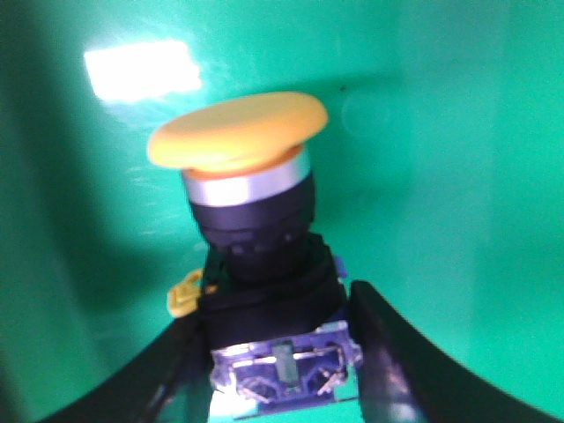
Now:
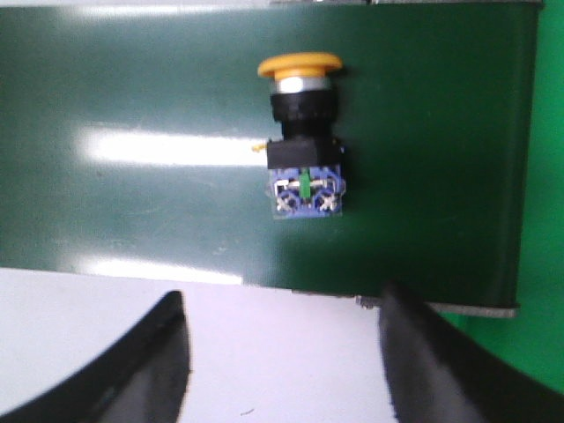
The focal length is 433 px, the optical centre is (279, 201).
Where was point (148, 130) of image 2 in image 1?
out of view
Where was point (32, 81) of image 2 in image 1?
out of view
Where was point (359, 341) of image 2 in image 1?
out of view
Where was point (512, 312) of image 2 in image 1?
out of view
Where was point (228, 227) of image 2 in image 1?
out of view
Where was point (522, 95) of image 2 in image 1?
out of view
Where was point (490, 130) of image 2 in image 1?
out of view
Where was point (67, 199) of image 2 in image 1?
out of view
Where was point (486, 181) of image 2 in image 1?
out of view
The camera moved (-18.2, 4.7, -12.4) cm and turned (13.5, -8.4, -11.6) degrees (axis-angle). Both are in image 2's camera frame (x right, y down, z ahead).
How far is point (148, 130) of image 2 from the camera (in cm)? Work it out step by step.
Match in image 1: out of view, so can't triangulate
Estimated depth ≈ 22.8 cm
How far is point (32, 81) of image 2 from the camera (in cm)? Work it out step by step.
Match in image 1: out of view, so can't triangulate
Estimated depth ≈ 23.4 cm
